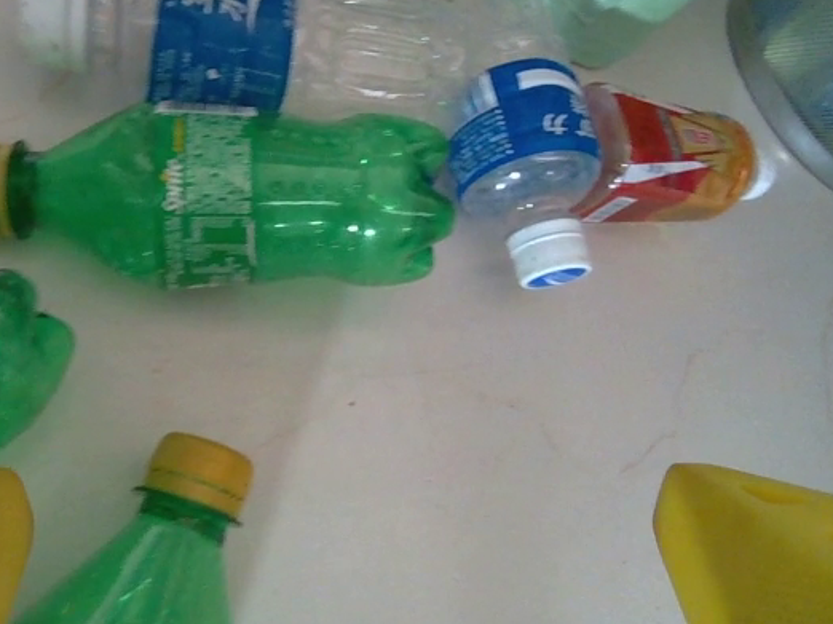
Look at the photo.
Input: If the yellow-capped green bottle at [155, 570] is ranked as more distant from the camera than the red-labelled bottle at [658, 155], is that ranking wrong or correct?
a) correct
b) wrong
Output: b) wrong
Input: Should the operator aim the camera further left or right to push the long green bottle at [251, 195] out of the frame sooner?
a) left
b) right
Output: b) right
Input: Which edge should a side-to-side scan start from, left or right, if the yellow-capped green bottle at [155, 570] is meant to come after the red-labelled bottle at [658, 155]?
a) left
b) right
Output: b) right
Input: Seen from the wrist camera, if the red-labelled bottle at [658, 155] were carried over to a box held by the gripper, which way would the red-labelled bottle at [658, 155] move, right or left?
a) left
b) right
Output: a) left
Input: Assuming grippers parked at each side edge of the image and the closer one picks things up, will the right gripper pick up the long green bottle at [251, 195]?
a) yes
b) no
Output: b) no
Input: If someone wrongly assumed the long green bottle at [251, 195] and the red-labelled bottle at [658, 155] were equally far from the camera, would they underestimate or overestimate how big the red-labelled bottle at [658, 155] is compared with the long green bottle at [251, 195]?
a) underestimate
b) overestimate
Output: a) underestimate
